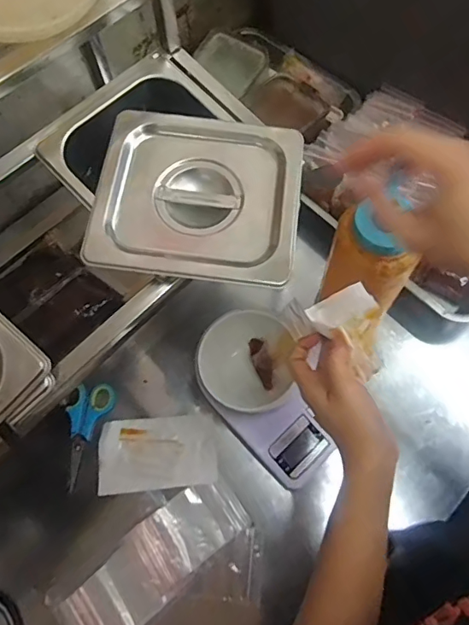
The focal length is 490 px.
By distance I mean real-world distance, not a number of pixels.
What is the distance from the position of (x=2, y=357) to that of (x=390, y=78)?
775 mm

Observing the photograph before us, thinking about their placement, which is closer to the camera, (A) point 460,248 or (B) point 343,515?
(A) point 460,248

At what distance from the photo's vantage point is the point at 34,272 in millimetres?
625

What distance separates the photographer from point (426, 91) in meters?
0.814

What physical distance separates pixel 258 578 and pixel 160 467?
151mm

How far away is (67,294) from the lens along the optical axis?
25.34 inches

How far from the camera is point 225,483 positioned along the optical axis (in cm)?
56.5

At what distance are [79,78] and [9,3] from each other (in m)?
0.333

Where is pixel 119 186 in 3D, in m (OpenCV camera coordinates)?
(-0.099, -0.110, 0.419)

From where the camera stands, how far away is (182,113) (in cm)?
45.1

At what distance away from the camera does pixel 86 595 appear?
535 mm

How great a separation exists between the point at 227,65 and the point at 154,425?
53.0 cm

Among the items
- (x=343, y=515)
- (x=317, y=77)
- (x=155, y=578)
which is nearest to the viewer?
(x=343, y=515)

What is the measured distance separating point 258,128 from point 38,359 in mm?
274

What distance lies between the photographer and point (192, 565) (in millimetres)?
539

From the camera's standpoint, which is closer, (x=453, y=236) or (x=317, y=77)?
(x=453, y=236)

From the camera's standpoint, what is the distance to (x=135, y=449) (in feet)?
1.910

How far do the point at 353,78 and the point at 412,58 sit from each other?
0.109m

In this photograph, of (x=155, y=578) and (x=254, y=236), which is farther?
(x=155, y=578)

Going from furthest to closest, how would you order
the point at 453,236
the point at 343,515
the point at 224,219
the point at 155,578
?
the point at 155,578, the point at 224,219, the point at 343,515, the point at 453,236

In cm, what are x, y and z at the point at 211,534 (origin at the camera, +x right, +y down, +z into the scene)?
(-2.4, 23.2, 54.8)

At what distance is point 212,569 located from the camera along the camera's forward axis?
1.771ft

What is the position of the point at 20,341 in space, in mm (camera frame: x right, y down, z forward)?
(-162, 20, 380)
